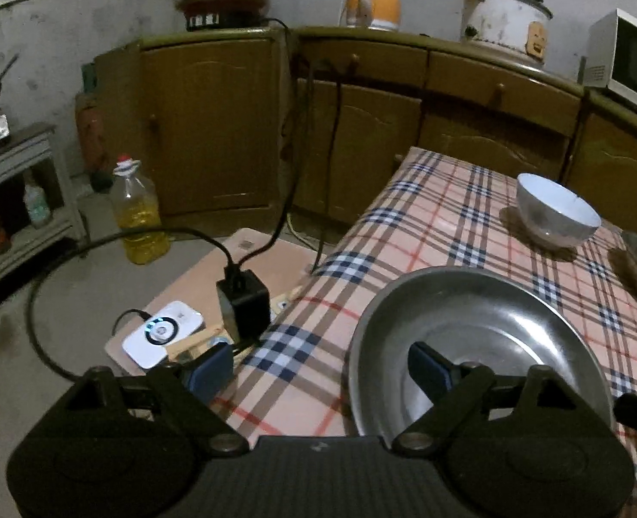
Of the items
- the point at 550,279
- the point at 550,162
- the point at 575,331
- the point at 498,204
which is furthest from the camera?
the point at 550,162

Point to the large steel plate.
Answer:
(487, 319)

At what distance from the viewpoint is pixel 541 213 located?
30.3 centimetres

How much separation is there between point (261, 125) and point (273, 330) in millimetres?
829

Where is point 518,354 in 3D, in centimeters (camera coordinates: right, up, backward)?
(16.2, -7.5, -21.4)

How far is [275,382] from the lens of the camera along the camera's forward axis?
0.178m

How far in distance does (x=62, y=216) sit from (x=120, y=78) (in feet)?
1.711

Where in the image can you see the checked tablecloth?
[414,220]

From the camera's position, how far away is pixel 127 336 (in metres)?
0.345

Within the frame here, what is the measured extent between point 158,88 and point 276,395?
0.908 metres

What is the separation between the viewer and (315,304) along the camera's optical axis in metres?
0.233

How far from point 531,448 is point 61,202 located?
1335mm

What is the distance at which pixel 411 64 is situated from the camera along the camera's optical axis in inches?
25.44

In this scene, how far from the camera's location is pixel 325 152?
0.907m

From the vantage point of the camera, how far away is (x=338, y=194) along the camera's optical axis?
956 mm

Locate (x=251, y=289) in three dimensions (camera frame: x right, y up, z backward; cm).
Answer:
(-6.3, -2.8, -29.4)

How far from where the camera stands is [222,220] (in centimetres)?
105.7

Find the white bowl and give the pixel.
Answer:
(556, 209)

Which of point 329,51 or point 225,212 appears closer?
point 329,51

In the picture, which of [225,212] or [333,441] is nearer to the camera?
[333,441]
